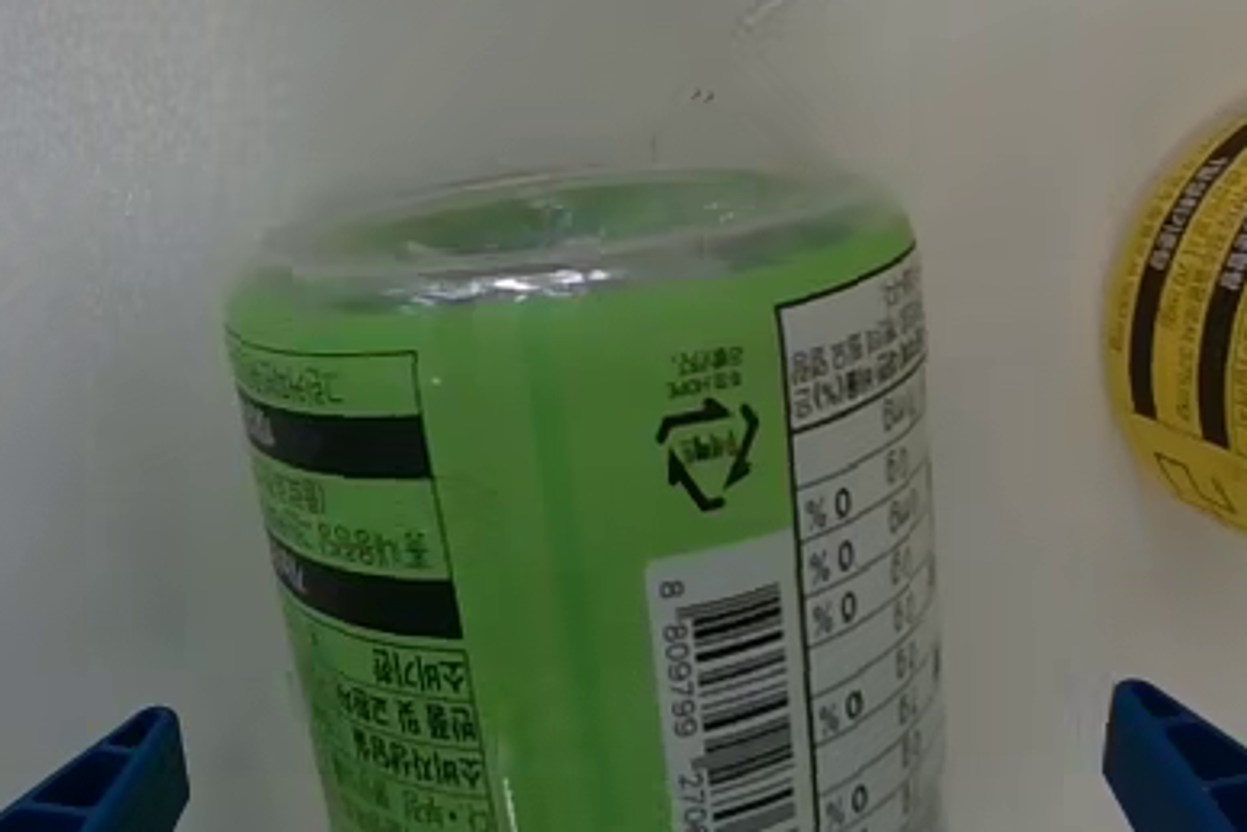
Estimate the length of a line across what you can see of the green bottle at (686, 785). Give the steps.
Real span ~ 5.8 cm
Endpoints: (327, 801), (944, 775)
Apparent span = sqrt((944 - 327)**2 + (801 - 775)**2) = 618 px
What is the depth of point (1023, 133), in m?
0.167
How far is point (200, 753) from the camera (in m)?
0.153
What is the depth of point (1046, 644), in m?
0.189
